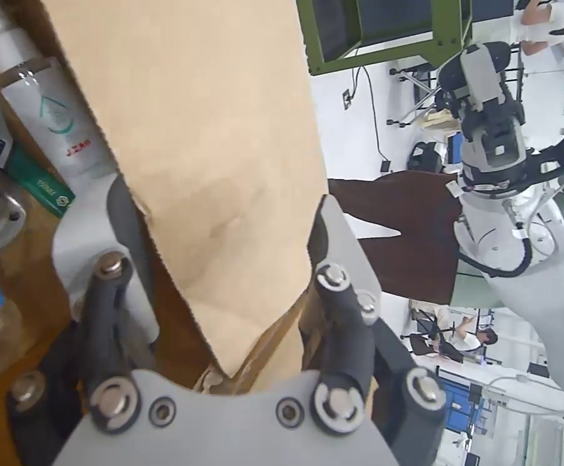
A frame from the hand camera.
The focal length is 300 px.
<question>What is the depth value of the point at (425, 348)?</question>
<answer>4.60 metres</answer>
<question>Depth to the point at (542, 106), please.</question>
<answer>4.28 metres</answer>
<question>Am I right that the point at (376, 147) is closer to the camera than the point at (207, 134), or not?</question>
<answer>no</answer>
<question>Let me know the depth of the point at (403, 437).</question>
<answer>0.07 metres</answer>
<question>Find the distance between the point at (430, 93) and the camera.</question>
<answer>2.93 metres</answer>
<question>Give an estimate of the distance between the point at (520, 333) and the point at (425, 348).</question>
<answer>1.20 metres</answer>
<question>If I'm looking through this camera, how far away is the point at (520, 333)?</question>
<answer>4.41 metres</answer>
